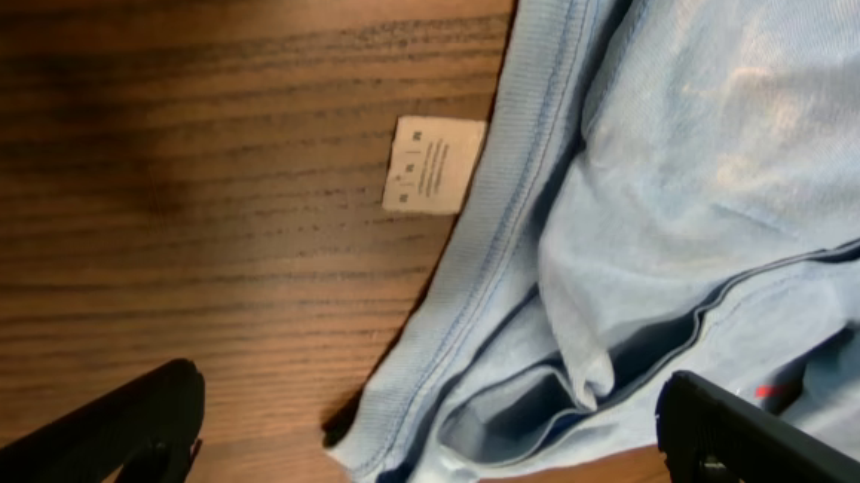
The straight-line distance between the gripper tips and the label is 5.9cm.
